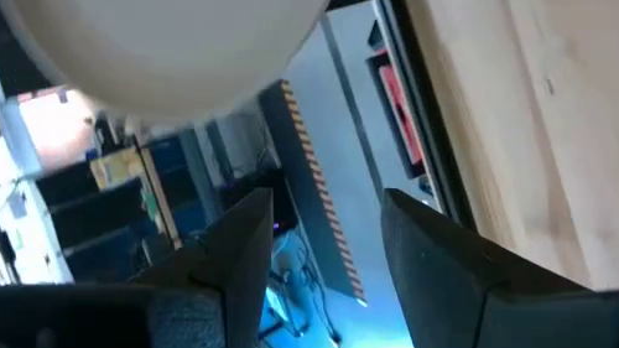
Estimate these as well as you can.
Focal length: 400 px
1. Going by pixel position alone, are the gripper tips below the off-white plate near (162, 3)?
Yes
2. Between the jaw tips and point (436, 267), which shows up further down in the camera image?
Point (436, 267)
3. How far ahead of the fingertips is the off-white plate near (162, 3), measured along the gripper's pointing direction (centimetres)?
9.4 cm
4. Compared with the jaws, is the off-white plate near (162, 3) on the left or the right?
Left
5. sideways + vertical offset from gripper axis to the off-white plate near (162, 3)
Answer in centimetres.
7.1 cm to the left, then 5.1 cm up
